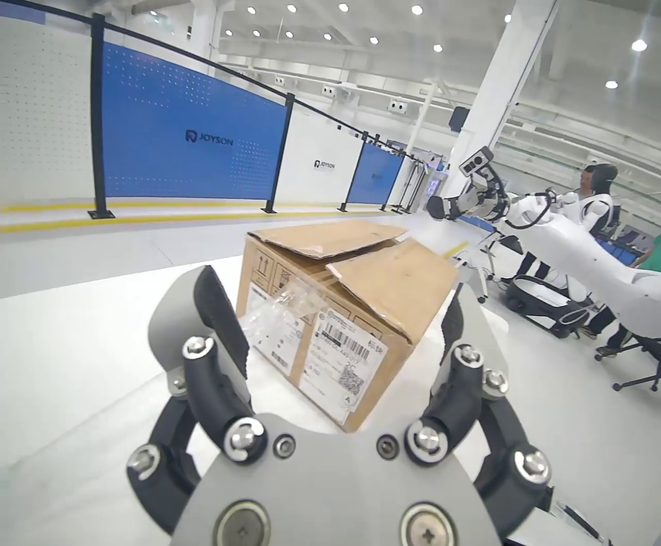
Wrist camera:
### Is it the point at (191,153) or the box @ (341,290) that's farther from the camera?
The point at (191,153)

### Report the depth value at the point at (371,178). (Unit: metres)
3.876 metres

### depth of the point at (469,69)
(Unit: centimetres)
464.8 centimetres

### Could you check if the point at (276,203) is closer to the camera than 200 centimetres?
No

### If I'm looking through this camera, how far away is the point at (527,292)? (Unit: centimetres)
235.2 centimetres

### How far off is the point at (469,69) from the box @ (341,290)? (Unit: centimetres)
654.7 centimetres

